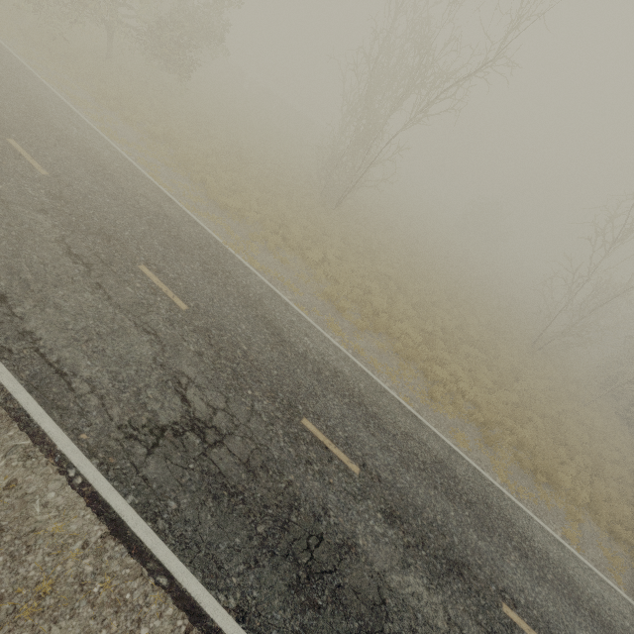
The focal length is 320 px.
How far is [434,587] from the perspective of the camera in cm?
639

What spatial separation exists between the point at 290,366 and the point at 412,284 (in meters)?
12.3

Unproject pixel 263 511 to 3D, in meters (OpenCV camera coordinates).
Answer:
(-0.98, 3.54, 5.77)

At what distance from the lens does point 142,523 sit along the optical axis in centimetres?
483

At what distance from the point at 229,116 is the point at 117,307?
2427cm

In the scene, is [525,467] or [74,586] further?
[525,467]

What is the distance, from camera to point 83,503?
4730 millimetres

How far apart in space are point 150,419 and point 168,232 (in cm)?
652

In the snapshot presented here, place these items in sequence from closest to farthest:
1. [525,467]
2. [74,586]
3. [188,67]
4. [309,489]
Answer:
[74,586], [309,489], [525,467], [188,67]

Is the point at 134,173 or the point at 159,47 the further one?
the point at 159,47

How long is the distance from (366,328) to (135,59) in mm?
25312

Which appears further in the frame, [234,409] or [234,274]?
[234,274]

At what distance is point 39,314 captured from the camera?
6195 millimetres

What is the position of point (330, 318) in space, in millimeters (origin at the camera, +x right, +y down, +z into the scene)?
(503, 56, 11922)

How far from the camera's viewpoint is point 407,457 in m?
8.62

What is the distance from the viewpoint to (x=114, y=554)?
452cm

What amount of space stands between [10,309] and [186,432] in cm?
406

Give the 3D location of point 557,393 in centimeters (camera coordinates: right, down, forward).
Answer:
(1408, 450, 1858)

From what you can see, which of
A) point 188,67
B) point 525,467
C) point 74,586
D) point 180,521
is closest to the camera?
point 74,586

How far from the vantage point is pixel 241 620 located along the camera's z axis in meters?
4.63
